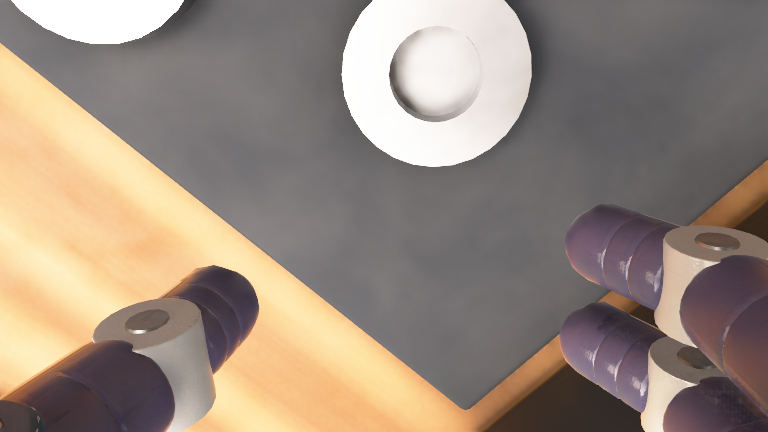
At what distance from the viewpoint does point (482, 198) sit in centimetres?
19.5

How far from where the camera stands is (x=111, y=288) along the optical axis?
0.22m

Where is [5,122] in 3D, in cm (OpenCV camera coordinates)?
(-12.9, -3.2, 19.9)

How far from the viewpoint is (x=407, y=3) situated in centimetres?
16.5

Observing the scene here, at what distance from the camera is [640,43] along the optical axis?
0.578ft

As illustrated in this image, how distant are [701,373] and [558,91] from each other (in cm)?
10.4

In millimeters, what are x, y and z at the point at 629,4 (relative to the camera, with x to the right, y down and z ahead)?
(73, -63, 173)

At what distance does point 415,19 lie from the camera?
167 mm

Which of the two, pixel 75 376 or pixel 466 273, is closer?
pixel 75 376

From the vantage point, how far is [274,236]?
203 mm

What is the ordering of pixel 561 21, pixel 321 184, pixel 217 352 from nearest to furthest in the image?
pixel 217 352 → pixel 561 21 → pixel 321 184

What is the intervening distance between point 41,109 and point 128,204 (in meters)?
0.04

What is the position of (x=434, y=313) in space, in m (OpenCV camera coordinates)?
(0.018, 0.035, 0.211)

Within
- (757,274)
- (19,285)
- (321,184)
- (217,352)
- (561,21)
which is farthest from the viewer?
(19,285)

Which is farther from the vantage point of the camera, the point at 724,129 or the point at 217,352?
the point at 724,129

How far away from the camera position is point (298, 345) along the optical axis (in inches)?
8.88

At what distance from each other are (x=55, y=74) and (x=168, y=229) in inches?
2.44

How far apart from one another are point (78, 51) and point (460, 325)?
157 mm

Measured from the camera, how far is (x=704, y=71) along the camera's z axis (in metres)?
0.18

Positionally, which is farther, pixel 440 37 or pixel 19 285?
pixel 19 285

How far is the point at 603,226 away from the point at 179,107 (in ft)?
0.45

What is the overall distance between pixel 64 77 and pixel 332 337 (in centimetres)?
12.9

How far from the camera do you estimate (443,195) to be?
19.6 centimetres
